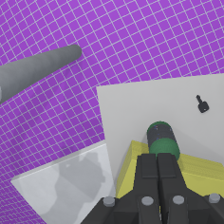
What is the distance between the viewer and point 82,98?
1.35 metres

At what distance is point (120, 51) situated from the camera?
4.046 ft

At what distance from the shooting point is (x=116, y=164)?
20.62 inches

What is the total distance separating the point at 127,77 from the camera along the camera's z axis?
1.28 m

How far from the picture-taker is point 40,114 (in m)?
1.42

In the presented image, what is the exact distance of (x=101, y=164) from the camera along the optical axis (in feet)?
1.74

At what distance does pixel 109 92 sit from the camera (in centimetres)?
46.2

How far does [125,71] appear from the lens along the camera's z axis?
1271 mm

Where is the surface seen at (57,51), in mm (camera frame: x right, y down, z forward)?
(-230, -248, 895)

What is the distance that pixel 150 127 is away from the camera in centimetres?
47.1
